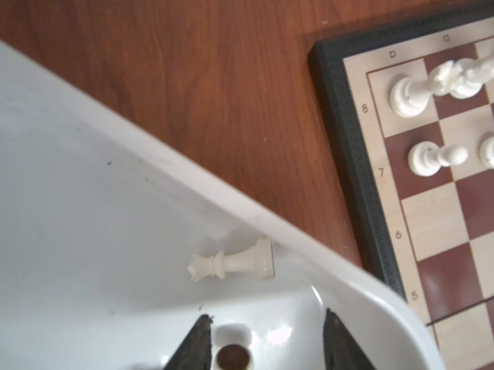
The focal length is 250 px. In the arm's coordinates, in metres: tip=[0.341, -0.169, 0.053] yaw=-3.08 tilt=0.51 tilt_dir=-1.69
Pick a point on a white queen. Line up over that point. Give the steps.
White queen: at (231, 264)
Where the gripper would land: (259, 290)
Gap right in the image ≈ -0.014 m
Gap up in the image ≈ 0.017 m
Image right, in the arm's axes = (cos(yaw), sin(yaw)) = (cos(-3.08), sin(-3.08)) = (-0.998, -0.062)
Image up, in the arm's axes = (-sin(yaw), cos(yaw)) = (0.062, -0.998)
Move = gap right × image right + gap up × image up = -0.014 × (-0.998, -0.062) + 0.017 × (0.062, -0.998) = (0.015, -0.016) m
Goal = tip + move = (0.341, -0.169) + (0.015, -0.016) = (0.356, -0.185) m
Length of the move = √(0.015² + (-0.016)²) = 0.022 m
Lined up to begin with (within 0.02 m)? 0.022 ≥ 0.02, so no
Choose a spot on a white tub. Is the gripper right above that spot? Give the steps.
White tub: at (38, 223)
Where the gripper would land: (259, 290)
Gap right in the image ≈ -0.109 m
Gap up in the image ≈ 0.036 m
Image right, in the arm's axes = (cos(yaw), sin(yaw)) = (cos(-3.08), sin(-3.08)) = (-0.998, -0.062)
Image up, in the arm's axes = (-sin(yaw), cos(yaw)) = (0.062, -0.998)
Move = gap right × image right + gap up × image up = -0.109 × (-0.998, -0.062) + 0.036 × (0.062, -0.998) = (0.111, -0.029) m
Goal = tip + move = (0.341, -0.169) + (0.111, -0.029) = (0.452, -0.198) m
Length of the move = √(0.111² + (-0.029)²) = 0.115 m
Lined up (within 0.02 m)? 0.115 ≥ 0.02, so no
